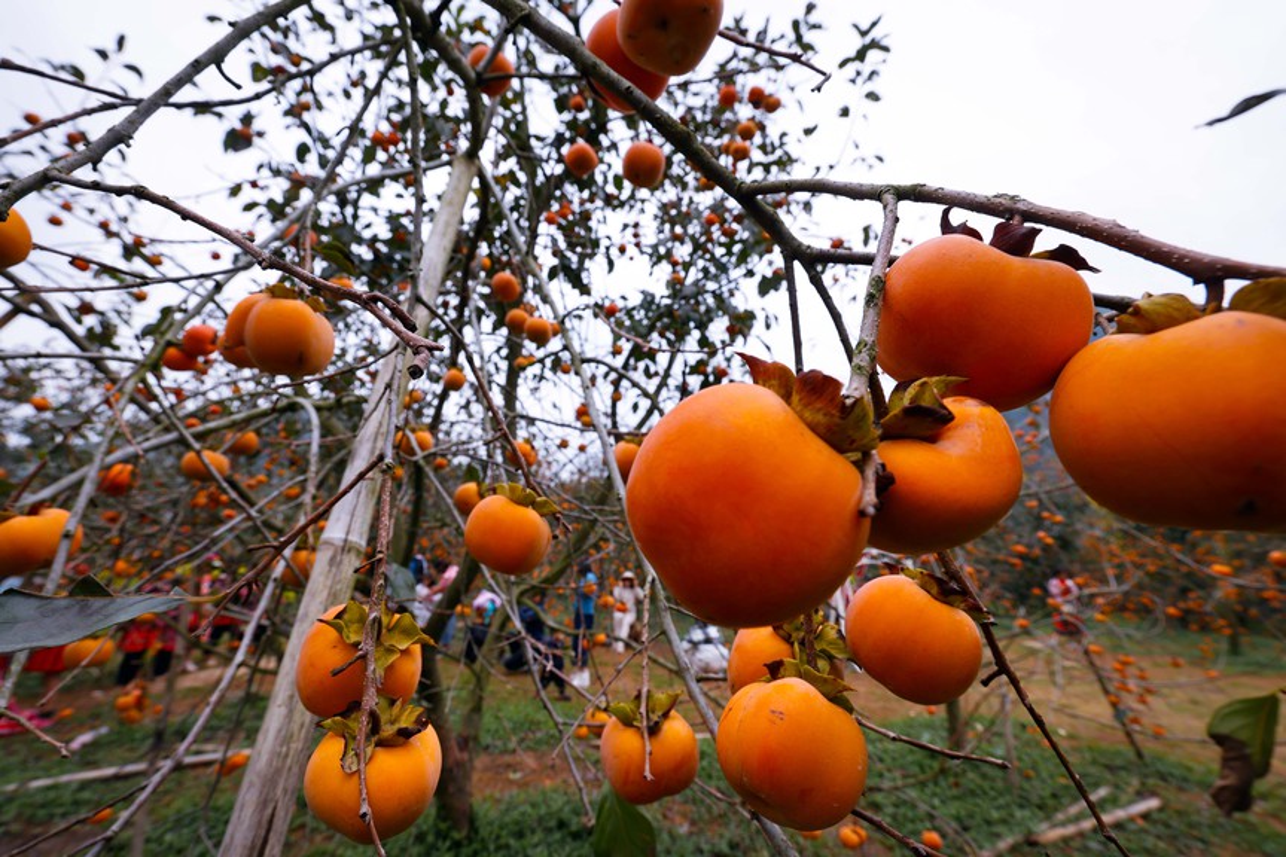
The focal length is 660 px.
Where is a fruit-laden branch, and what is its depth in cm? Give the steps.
Location: (286, 267)
Endpoints: (60, 174), (441, 347)
Size in the image = √((441 − 60)² + (347 − 174)²) = 418 px
True size ≈ 25.0 cm
Depth = focal length × true size / size in the image = 660 × 25.0 / 418 = 39.5 cm
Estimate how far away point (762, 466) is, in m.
0.303
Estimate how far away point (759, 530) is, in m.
0.299
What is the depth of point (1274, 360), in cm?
27.5
